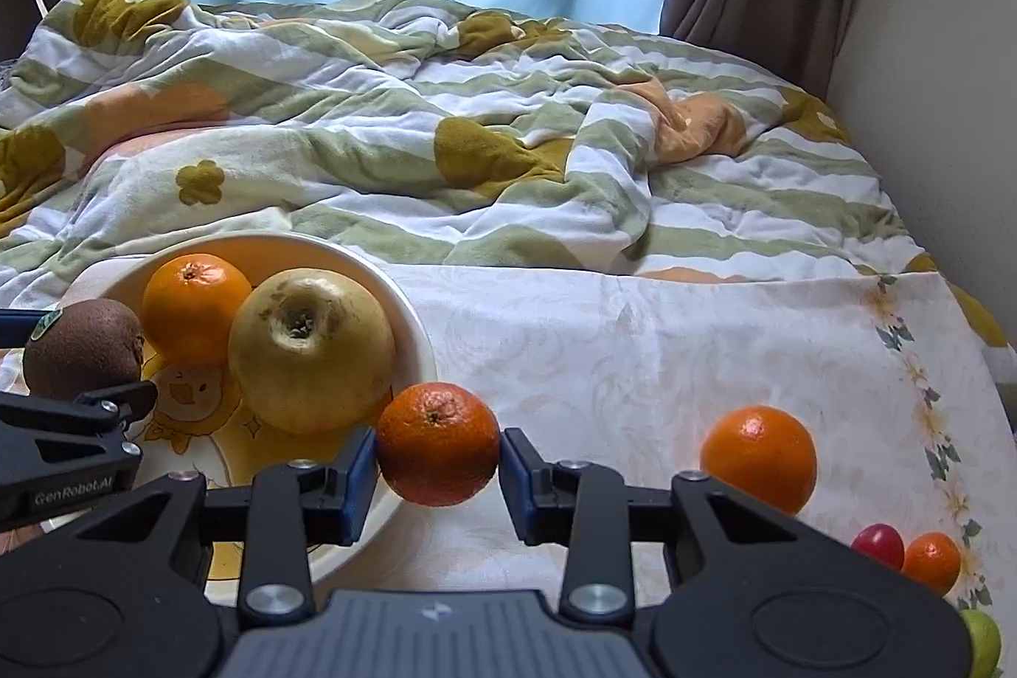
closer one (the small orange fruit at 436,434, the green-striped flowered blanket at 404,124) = small orange fruit
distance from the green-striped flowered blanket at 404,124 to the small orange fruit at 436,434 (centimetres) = 59.8
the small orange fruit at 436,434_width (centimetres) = 2.9
